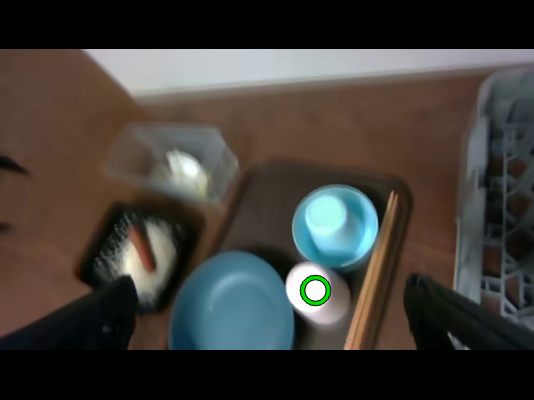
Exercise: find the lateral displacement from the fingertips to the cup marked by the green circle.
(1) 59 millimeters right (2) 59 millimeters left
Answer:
(1)
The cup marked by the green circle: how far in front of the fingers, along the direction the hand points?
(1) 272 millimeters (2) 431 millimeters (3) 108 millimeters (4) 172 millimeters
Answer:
(4)
